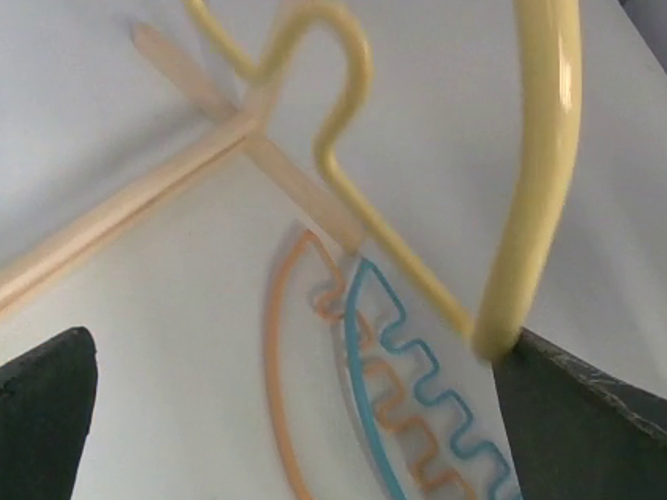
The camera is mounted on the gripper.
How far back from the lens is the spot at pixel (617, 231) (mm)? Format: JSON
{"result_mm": 704}

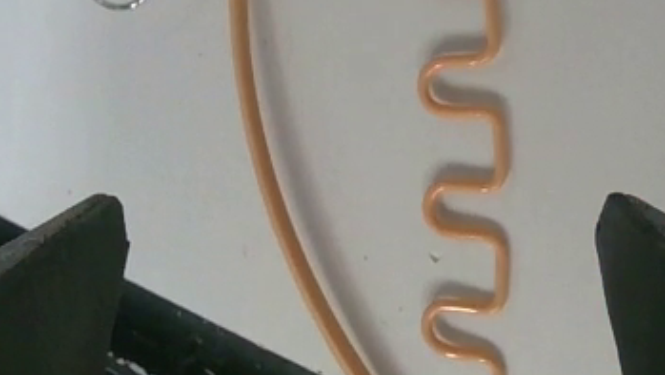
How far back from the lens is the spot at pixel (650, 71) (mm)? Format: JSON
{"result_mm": 268}

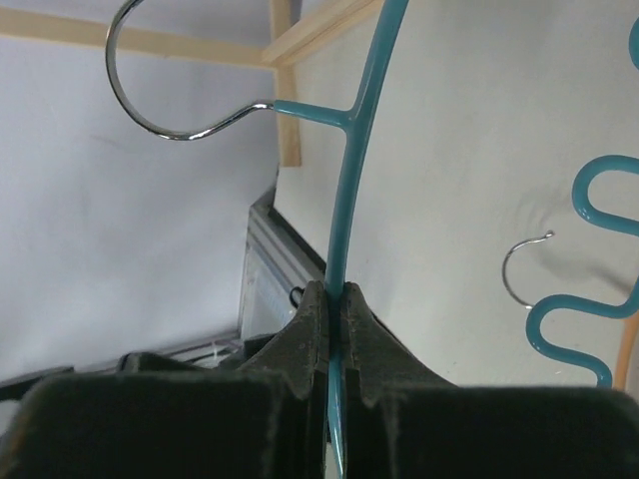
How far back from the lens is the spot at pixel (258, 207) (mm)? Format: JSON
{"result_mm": 720}

